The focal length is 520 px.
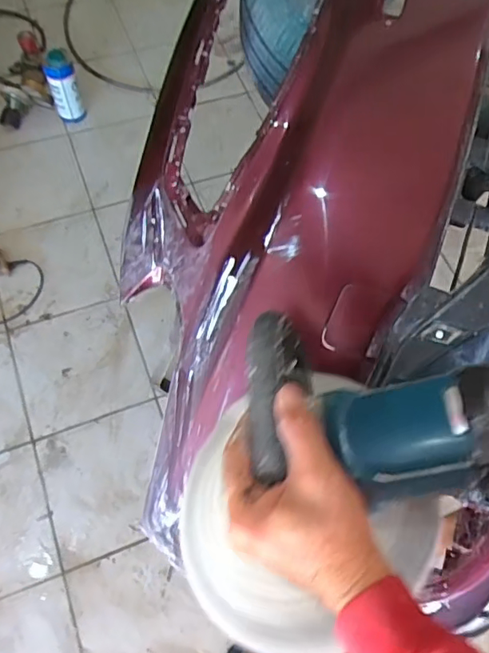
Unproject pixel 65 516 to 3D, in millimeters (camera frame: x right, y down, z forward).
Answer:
(-395, 417, 1152)

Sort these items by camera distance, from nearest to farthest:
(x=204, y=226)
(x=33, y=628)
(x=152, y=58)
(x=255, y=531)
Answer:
(x=255, y=531), (x=204, y=226), (x=33, y=628), (x=152, y=58)

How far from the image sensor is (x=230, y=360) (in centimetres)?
58.5

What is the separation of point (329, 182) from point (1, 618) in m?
1.195

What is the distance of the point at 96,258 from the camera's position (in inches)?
56.34

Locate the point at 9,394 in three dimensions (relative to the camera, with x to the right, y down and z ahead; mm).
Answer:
(-562, 164, 1256)

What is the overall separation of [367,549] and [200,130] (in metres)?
1.478

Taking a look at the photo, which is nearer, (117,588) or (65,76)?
(117,588)

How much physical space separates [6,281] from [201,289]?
0.945m

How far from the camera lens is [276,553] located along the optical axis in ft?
1.064

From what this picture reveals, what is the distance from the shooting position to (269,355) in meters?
0.392

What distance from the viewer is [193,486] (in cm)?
54.6

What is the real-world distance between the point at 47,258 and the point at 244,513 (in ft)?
4.135

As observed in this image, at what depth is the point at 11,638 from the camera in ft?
3.458

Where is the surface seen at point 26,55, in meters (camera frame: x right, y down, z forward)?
(-0.670, -0.832, 1.611)

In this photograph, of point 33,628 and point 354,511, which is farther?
point 33,628

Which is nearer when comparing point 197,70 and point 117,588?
point 197,70

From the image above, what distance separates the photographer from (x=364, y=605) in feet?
0.981

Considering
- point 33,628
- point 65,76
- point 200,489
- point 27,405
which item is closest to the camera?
point 200,489

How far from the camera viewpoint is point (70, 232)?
145.4 centimetres

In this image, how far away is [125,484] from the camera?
1.173 meters

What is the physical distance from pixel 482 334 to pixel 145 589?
0.904 m

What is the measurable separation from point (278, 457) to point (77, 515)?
0.959m
